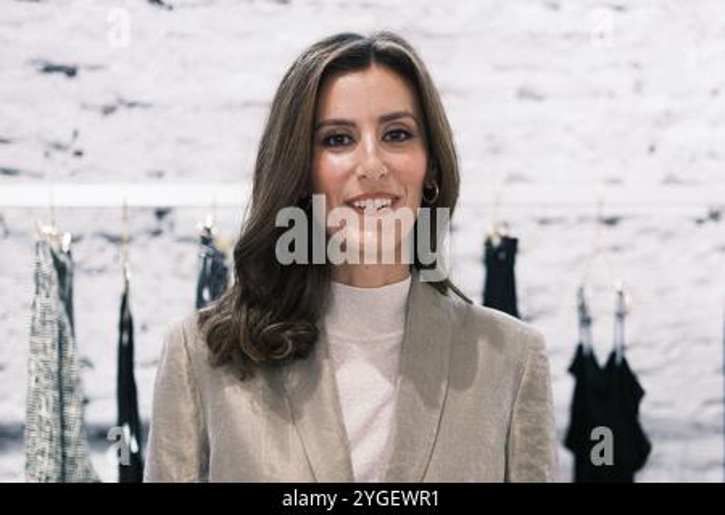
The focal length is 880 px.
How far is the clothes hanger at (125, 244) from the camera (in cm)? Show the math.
Opposite edges: (125, 199), (125, 290)
Actual size ≈ 18.8 cm
Size in pixels = 290 - 199 = 91 px
Distance from the camera = focal length × actual size / size in pixels = 880 × 18.8 / 91 = 181.8 cm
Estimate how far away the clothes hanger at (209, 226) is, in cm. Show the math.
Opposite edges: (221, 189), (228, 257)
Actual size ≈ 14.4 cm
Size in pixels = √((228 - 221)² + (257 - 189)²) = 68 px
Distance from the camera = focal length × actual size / size in pixels = 880 × 14.4 / 68 = 186.4 cm
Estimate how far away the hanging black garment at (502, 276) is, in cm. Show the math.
Opposite edges: (502, 234), (502, 311)
Actual size ≈ 16.7 cm
Size in pixels = 311 - 234 = 77 px
Distance from the camera = focal length × actual size / size in pixels = 880 × 16.7 / 77 = 190.9 cm
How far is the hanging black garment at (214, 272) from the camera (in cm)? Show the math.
Opposite edges: (208, 226), (201, 308)
Actual size ≈ 17.4 cm
Size in pixels = √((208 - 201)² + (308 - 226)²) = 82 px
Distance from the camera = focal length × actual size / size in pixels = 880 × 17.4 / 82 = 186.7 cm
